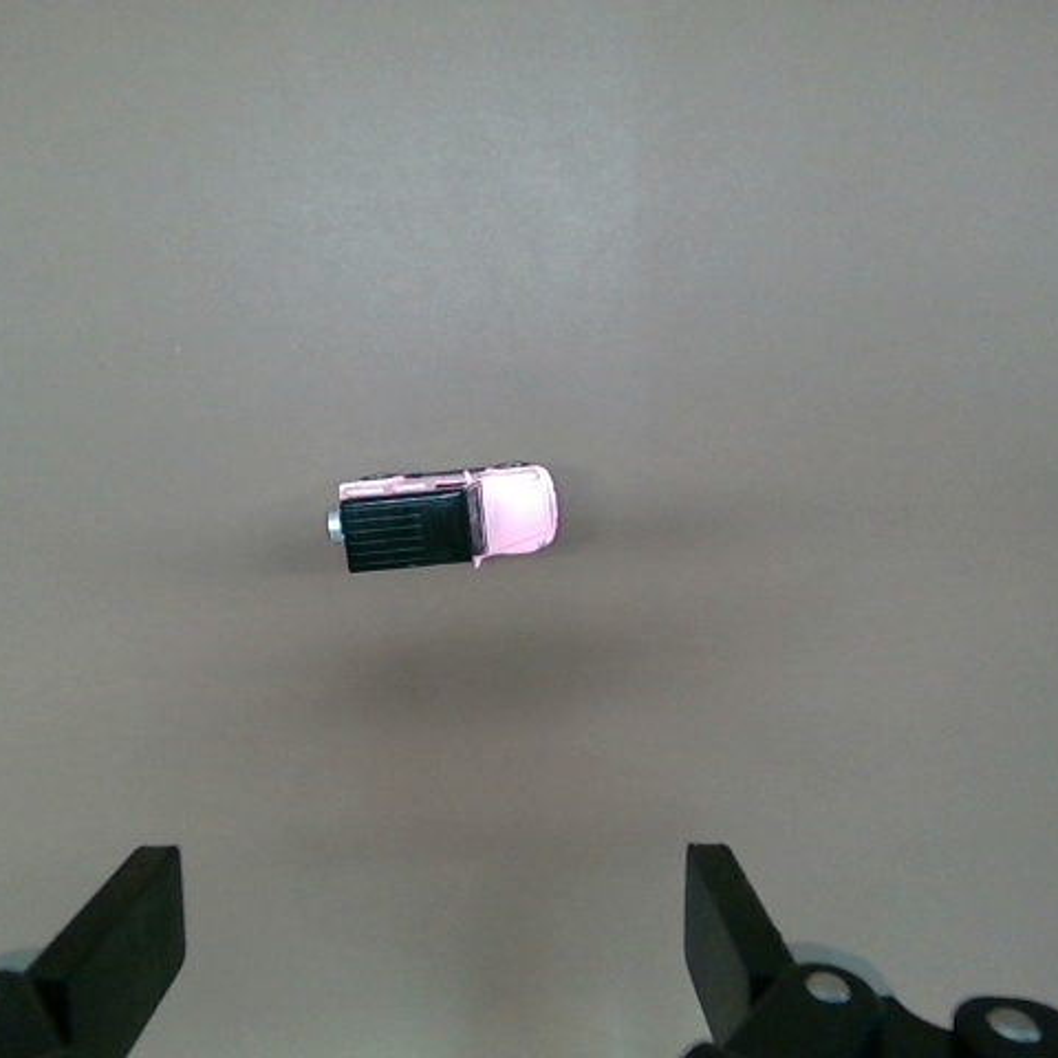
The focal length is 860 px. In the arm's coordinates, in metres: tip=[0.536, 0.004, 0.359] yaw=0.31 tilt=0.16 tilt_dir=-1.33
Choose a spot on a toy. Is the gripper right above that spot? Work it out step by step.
Toy: at (474, 516)
Spot straight below the gripper: (476, 509)
Gap right in the picture: about 0.000 m
Gap up in the picture: about -0.004 m
Picture right, in the arm's axes = (cos(yaw), sin(yaw)) = (cos(0.31), sin(0.31)) = (0.952, 0.305)
Picture up, in the arm's axes = (-sin(yaw), cos(yaw)) = (-0.305, 0.952)
Move = gap right * picture right + gap up * picture up = 0.000 * (0.952, 0.305) + (-0.004) * (-0.305, 0.952) = (0.001, -0.004) m
New position = tip + move = (0.536, 0.004) + (0.001, -0.004) = (0.537, 0.000) m
Length of the move = sqrt(0.001^2 + (-0.004)^2) = 0.004 m
Lined up (within 0.02 m)? 0.004 < 0.02, so yes
